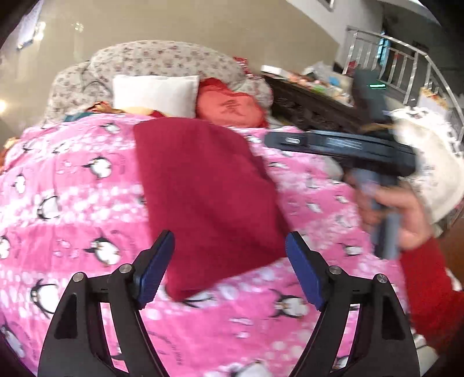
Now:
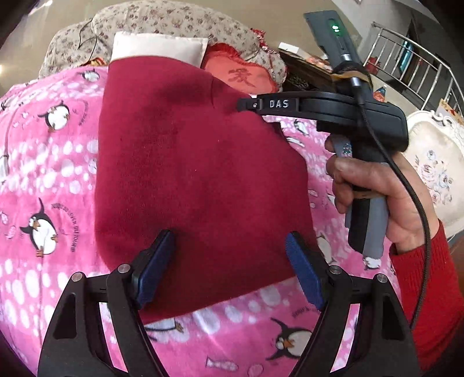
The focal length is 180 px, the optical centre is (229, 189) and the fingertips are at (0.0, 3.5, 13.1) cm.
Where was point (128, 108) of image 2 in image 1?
[160, 161]
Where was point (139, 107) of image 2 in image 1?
[168, 159]
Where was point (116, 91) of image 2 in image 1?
[146, 149]
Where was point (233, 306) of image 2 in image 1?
[243, 281]
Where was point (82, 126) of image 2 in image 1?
[124, 175]
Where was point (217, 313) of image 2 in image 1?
[234, 286]
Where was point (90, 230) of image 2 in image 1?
[145, 245]
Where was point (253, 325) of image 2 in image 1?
[258, 294]
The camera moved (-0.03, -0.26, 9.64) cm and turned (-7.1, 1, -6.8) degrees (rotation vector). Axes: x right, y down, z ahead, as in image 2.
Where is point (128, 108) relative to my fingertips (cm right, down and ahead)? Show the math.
Same point in image 1: (160, 161)
Lens distortion: too large to triangulate
Depth ≈ 12.2 cm
Right of the camera ≈ -8.4 cm
Down from the camera ≈ -6.8 cm
Offset = (right, down, depth) − fingertips = (-8.4, -6.8, 12.2) − (0.0, 3.5, 13.1) = (-8.4, -10.3, -0.9) cm
If I closed now, would that point be between the fingertips? no
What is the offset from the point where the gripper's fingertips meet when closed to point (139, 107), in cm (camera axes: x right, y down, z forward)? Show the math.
Same point in image 1: (168, 159)
Lens distortion: too large to triangulate
Depth ≈ 12.5 cm
Right of the camera ≈ -7.5 cm
Down from the camera ≈ -6.9 cm
Offset = (right, down, depth) − fingertips = (-7.5, -6.9, 12.5) − (0.0, 3.5, 13.1) = (-7.5, -10.4, -0.6) cm
If I closed now, would that point be between the fingertips? no
